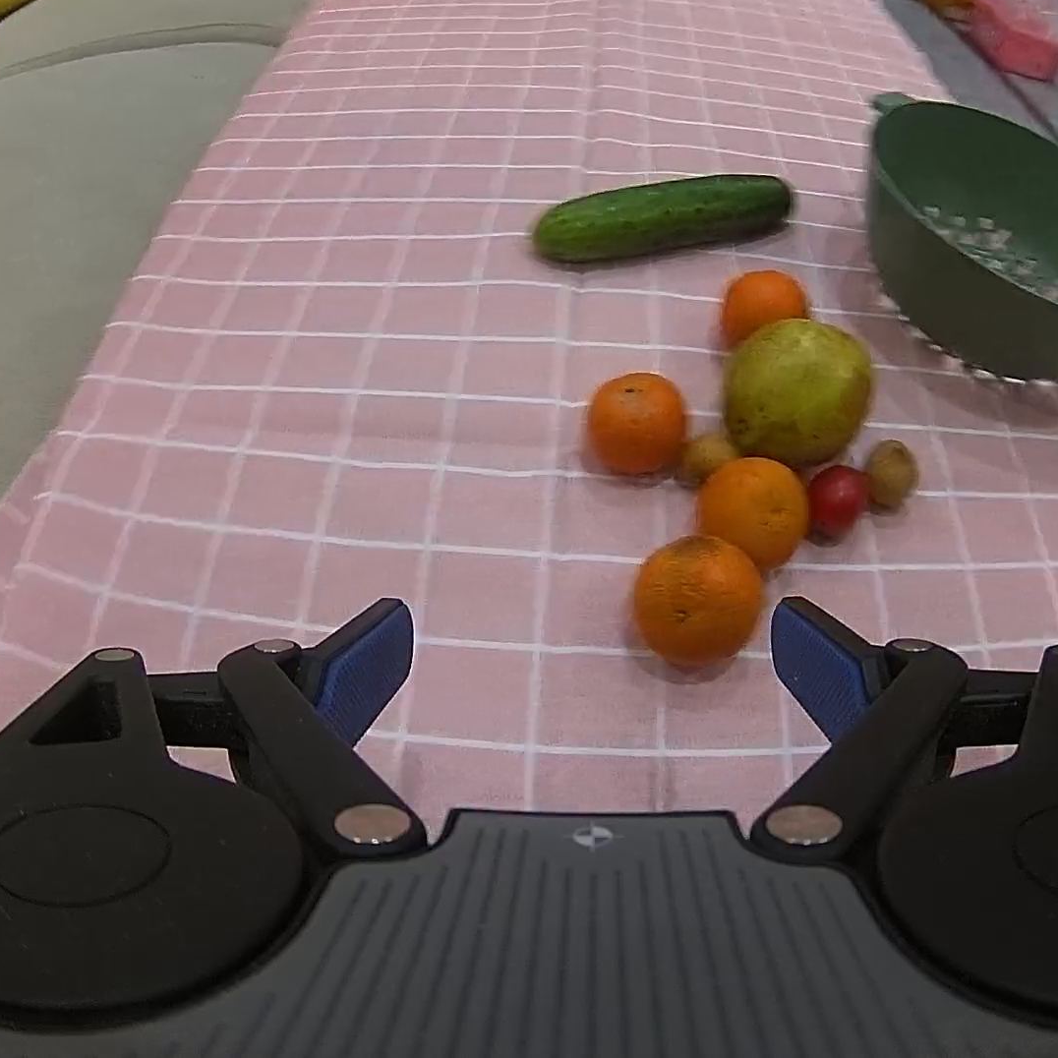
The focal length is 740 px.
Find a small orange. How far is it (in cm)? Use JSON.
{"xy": [698, 589], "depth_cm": 24.5}
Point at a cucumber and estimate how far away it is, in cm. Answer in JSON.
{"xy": [715, 207], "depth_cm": 39.1}
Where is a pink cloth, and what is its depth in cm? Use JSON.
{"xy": [332, 394], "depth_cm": 33.7}
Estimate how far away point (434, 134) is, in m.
0.48
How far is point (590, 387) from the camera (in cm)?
34.7
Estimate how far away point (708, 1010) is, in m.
0.04
